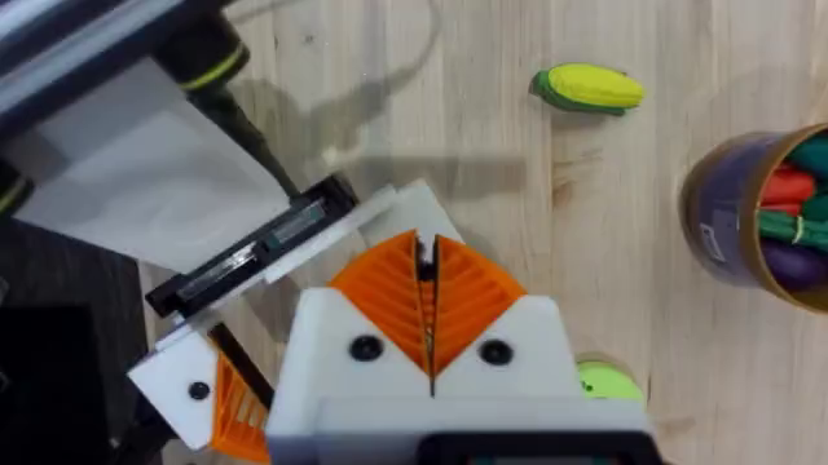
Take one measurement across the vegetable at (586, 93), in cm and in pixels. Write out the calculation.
True size ≈ 3.7 cm
Edges: (585, 111), (590, 63)
Apparent size = √((590 − 585)² + (111 − 63)²) = 48 px
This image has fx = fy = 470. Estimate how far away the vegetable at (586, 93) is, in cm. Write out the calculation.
Distance = focal length × true size / apparent size = 470 × 3.7 / 48 = 36.2 cm
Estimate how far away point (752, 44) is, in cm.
40.9
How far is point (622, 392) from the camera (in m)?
0.419
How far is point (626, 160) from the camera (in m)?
0.415
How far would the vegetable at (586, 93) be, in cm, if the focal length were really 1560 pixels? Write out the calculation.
Distance = focal length × true size / apparent size = 1560 × 3.7 / 48 = 120.2 cm
